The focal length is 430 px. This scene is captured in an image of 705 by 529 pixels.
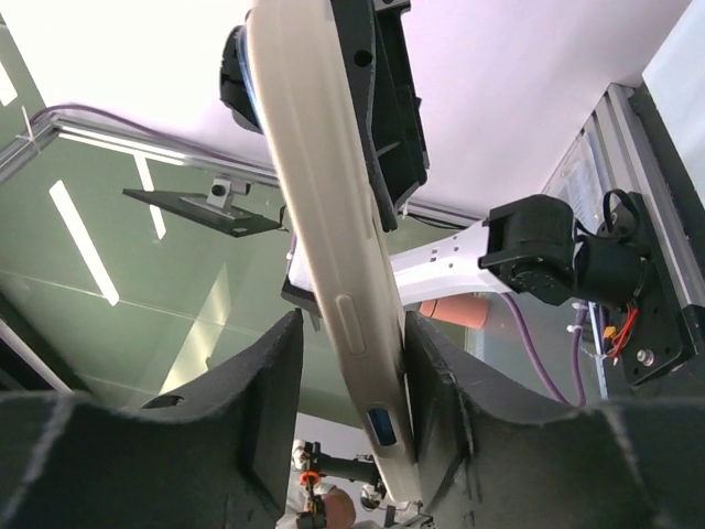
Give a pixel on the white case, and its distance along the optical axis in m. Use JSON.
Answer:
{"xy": [332, 220], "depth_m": 0.084}

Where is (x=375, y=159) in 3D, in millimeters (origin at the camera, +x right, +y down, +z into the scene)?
(7, -44, 175)

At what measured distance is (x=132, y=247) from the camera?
1.489 meters

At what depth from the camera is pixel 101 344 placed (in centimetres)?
208.6

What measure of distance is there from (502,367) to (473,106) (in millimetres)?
418

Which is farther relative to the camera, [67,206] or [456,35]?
[67,206]

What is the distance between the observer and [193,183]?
933 mm

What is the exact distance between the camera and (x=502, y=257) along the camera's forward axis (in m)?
0.391

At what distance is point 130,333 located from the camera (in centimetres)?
194.9

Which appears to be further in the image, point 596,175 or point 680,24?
point 596,175

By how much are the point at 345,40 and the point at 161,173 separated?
868 mm

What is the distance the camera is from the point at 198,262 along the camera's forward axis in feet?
4.942

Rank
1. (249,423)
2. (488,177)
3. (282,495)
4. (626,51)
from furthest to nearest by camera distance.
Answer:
(488,177) → (626,51) → (282,495) → (249,423)

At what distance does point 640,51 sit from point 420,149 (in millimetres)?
499

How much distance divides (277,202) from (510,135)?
0.467 meters

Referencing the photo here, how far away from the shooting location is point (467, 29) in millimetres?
559

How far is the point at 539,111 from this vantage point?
0.627m

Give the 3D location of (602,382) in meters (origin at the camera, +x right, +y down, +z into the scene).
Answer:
(0.249, 0.118, 0.433)
